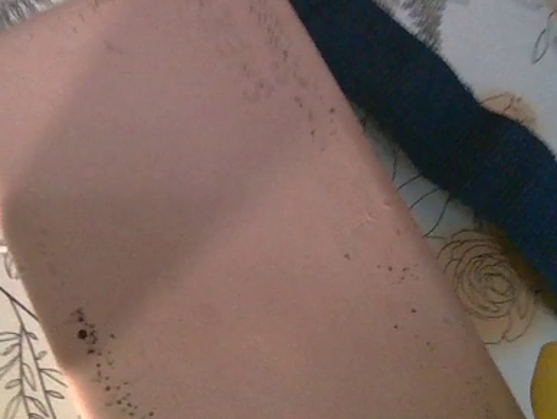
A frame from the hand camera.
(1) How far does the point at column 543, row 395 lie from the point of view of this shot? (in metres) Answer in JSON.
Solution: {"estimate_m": 0.096}
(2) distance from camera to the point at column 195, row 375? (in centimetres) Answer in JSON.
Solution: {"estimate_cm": 9.5}
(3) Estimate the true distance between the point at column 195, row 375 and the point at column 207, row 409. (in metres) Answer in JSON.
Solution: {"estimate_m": 0.006}
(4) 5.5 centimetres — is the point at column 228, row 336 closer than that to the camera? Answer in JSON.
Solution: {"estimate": false}
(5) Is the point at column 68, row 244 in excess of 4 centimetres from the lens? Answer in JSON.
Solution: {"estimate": true}
